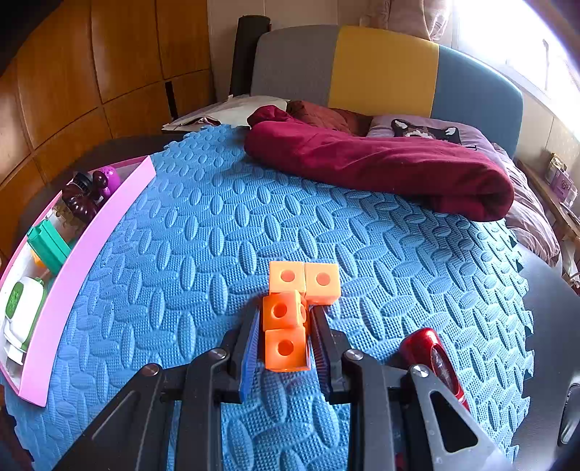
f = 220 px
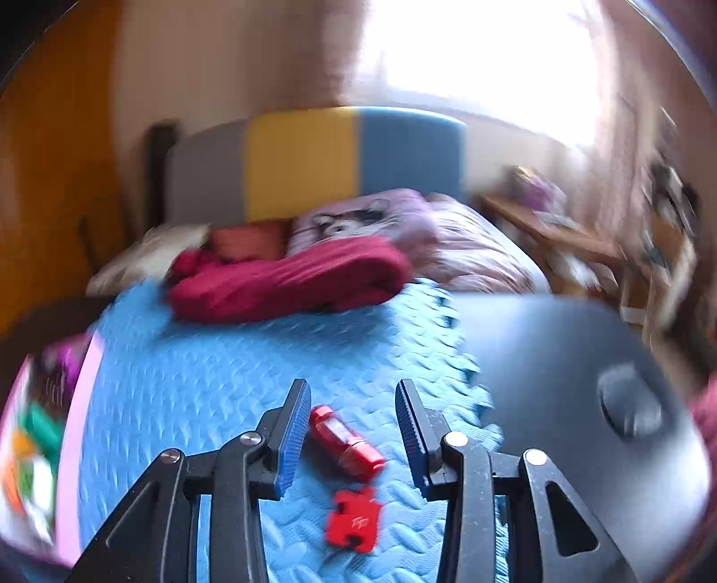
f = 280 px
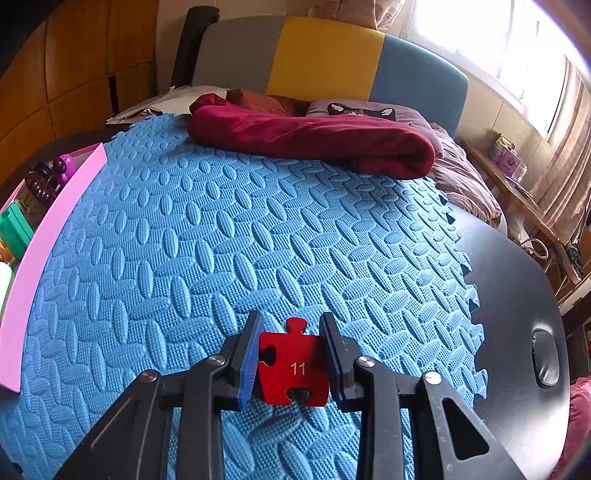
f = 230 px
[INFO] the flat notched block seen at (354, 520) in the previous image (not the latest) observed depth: 5 inches
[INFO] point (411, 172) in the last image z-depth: 9 inches
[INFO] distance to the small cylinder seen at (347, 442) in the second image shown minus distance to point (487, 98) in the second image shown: -28 inches
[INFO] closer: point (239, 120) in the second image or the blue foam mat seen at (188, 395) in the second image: the blue foam mat seen at (188, 395) in the second image
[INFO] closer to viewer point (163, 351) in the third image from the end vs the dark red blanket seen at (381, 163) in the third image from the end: point (163, 351) in the third image from the end
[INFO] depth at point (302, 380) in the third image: 4 inches
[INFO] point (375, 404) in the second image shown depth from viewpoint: 9 inches
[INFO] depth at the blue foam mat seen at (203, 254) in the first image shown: 6 inches
